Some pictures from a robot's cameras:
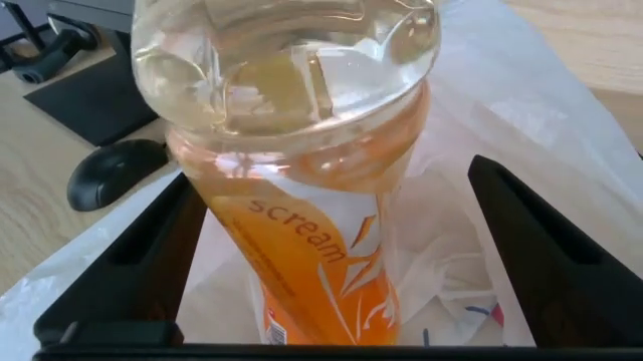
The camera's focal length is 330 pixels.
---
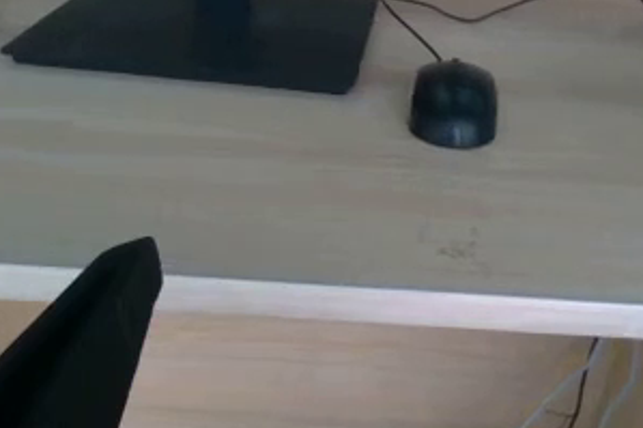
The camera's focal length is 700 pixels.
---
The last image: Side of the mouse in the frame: right.
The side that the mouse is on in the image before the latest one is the left.
